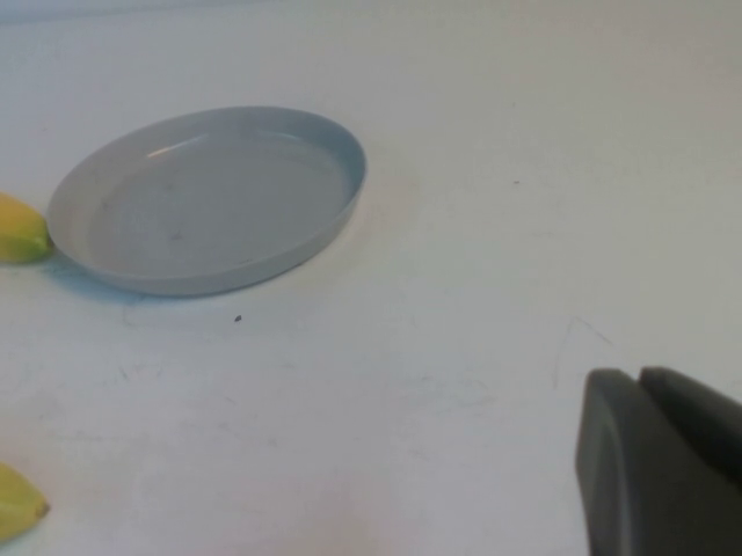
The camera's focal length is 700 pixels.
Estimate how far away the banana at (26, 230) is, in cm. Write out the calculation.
Real span ≈ 3.4 cm
Edge pixels: (26, 205), (26, 261)
Span in the image = 261 - 205 = 56 px
Distance from the camera = focal length × real span / span in the image = 700 × 3.4 / 56 = 42.5 cm
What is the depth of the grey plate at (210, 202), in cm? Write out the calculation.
Real span ≈ 18.4 cm
Edge pixels: (52, 237), (364, 167)
Span in the image = √((364 - 52)² + (237 - 167)²) = 320 px
Distance from the camera = focal length × real span / span in the image = 700 × 18.4 / 320 = 40.2 cm
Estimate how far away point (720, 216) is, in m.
0.381
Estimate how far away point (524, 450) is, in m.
0.278
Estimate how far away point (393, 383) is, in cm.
31.0
